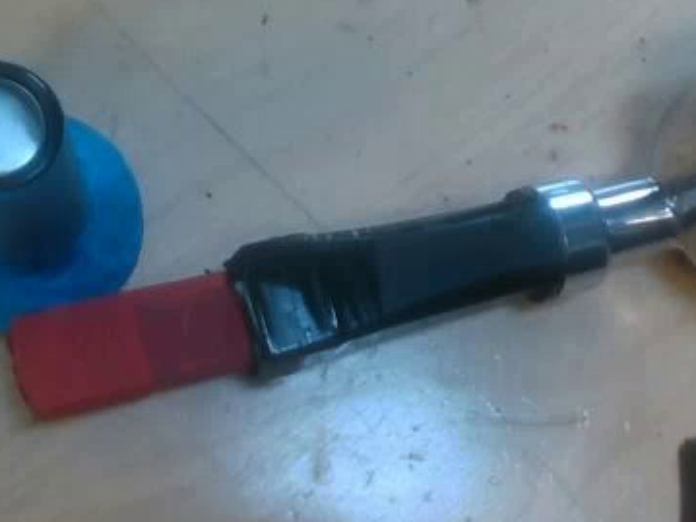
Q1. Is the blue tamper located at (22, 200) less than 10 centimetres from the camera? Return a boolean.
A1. False

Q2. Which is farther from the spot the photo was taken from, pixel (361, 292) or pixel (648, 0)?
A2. Pixel (648, 0)

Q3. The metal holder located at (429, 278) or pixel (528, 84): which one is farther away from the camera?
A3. Pixel (528, 84)

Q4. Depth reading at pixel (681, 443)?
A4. About 27.4 centimetres

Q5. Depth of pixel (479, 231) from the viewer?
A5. About 25.1 centimetres

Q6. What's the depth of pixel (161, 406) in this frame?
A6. About 25.8 centimetres

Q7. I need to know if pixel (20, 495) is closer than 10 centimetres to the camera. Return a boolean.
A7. False

